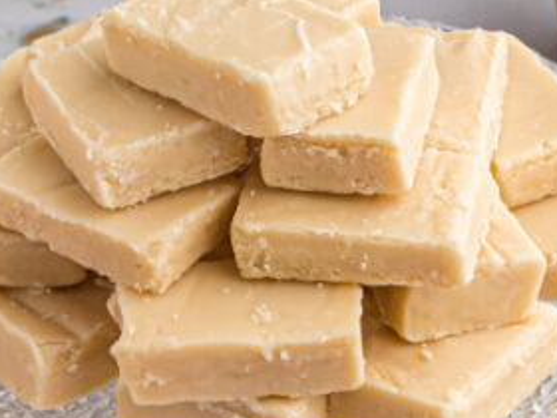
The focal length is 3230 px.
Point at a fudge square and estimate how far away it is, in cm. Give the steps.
Location: (239, 50)
Endpoints: (104, 22), (371, 78)
Apparent size = √((371 − 104)² + (78 − 22)²) = 273 px
Real size ≈ 6.6 cm
Depth = focal length × real size ÷ apparent size = 3230 × 6.6 ÷ 273 = 78.1 cm
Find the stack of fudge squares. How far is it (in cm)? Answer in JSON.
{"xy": [279, 215], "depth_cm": 77.2}
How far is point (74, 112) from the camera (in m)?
0.788
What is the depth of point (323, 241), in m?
0.767
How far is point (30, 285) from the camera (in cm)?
79.6
